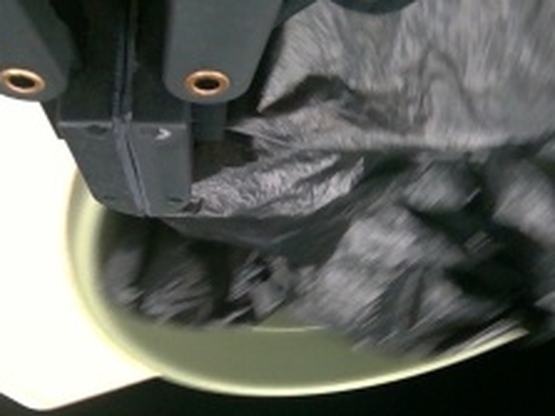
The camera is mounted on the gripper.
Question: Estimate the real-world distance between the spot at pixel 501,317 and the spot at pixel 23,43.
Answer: 237 millimeters.

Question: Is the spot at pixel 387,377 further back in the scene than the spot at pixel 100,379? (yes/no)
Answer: No.

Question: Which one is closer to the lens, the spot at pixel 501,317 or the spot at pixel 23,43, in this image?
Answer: The spot at pixel 23,43.

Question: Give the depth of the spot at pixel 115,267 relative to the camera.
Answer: 172 millimeters.

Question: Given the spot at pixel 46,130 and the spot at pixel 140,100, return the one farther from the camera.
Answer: The spot at pixel 46,130.

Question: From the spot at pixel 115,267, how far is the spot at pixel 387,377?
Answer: 156 millimeters.

